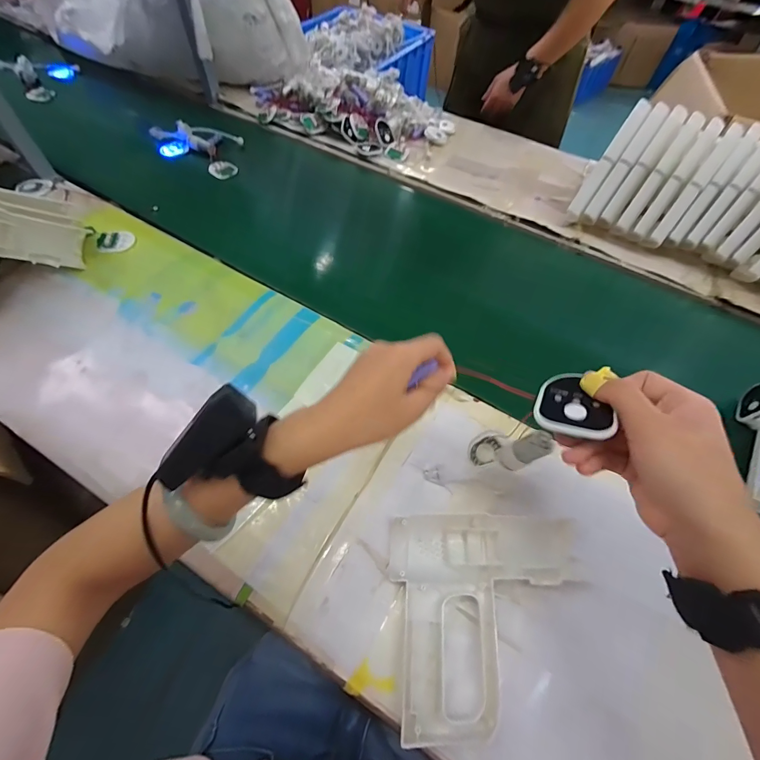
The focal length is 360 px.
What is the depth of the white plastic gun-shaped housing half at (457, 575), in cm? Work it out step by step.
Edges: (479, 514), (479, 740)
True size ~ 22.3 cm
Size in the image = 740 - 514 = 226 px
Depth = focal length * true size / size in the image = 360 * 22.3 / 226 = 35.5 cm
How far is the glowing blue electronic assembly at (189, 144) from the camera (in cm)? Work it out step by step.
Edges: (152, 138), (237, 166)
True size ~ 19.6 cm
Size in the image = sqrt((237 - 152)**2 + (166 - 138)**2) = 89 px
Depth = focal length * true size / size in the image = 360 * 19.6 / 89 = 79.3 cm
